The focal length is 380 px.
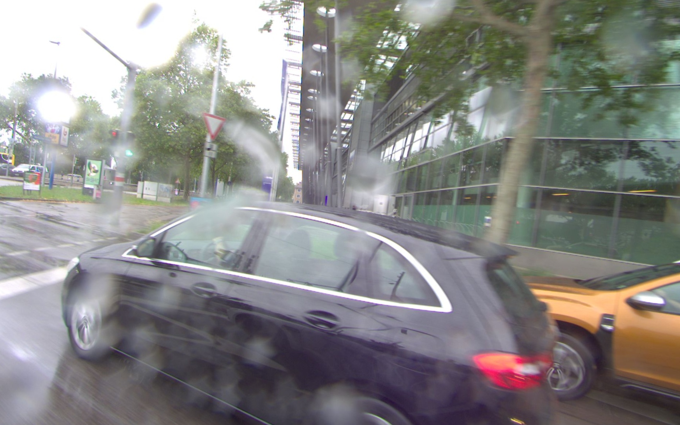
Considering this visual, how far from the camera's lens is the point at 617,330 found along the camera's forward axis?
148 inches

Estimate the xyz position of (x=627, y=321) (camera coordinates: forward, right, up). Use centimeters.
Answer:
(373, 273, -99)

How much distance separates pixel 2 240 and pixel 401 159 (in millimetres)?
29403

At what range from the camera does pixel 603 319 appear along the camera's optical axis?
3838mm

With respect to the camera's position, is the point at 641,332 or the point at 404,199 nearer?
the point at 641,332

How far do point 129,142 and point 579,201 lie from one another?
55.8 feet

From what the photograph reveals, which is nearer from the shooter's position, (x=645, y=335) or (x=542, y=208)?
(x=645, y=335)

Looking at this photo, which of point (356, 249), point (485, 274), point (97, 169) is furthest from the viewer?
point (97, 169)

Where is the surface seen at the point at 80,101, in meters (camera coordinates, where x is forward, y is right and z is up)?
(65.01, -44.71, 18.37)

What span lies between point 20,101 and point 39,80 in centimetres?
691

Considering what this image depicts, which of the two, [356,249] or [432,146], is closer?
[356,249]

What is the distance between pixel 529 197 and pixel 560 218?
143 centimetres

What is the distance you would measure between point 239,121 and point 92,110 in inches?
2142

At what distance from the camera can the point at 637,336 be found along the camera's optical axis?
3669 mm

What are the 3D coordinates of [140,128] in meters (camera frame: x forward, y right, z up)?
(33.07, -17.45, 7.03)

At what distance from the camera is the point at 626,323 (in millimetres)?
3711

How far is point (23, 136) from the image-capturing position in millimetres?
63446

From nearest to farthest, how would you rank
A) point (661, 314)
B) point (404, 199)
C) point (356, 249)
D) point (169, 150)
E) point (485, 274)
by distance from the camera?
point (485, 274) → point (356, 249) → point (661, 314) → point (404, 199) → point (169, 150)

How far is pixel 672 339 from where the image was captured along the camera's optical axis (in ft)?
11.8

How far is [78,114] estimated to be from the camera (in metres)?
62.6

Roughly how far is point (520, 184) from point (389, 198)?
28.7 metres

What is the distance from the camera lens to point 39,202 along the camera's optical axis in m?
17.3

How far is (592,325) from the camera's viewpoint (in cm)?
384
